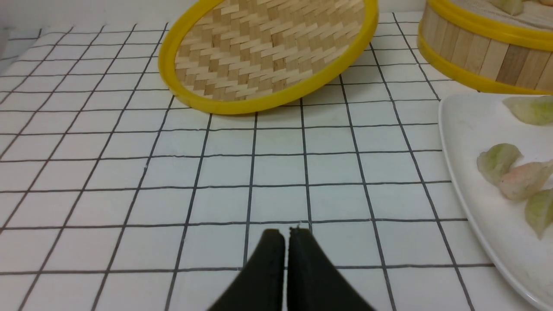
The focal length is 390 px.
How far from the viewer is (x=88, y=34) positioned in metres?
0.57

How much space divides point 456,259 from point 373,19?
0.25 m

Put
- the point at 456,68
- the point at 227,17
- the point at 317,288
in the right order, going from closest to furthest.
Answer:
the point at 317,288 → the point at 456,68 → the point at 227,17

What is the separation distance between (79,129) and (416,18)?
18.36 inches

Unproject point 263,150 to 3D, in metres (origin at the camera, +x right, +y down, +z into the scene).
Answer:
(-0.014, -0.010, 0.362)

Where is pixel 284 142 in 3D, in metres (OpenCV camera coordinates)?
(0.006, -0.017, 0.368)

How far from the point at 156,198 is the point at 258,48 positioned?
241 millimetres

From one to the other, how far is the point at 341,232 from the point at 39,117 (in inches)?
13.43

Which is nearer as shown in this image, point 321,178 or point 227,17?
point 321,178

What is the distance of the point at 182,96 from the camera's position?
16.35 inches

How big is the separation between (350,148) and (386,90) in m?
0.11

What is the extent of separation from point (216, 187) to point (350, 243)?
0.12m

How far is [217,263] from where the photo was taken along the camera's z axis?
27.1 centimetres

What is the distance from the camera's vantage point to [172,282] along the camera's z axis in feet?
0.86

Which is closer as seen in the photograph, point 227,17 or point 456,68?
point 456,68

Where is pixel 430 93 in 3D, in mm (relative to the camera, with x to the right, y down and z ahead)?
(164, -72, 422)

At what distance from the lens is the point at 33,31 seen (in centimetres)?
58.7

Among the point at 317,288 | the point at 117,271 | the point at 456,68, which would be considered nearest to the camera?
the point at 317,288

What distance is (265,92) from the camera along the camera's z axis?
401mm

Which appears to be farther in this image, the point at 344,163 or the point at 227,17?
the point at 227,17

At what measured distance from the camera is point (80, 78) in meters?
0.48

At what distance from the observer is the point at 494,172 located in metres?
0.31

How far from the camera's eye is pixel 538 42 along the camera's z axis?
35.7 centimetres
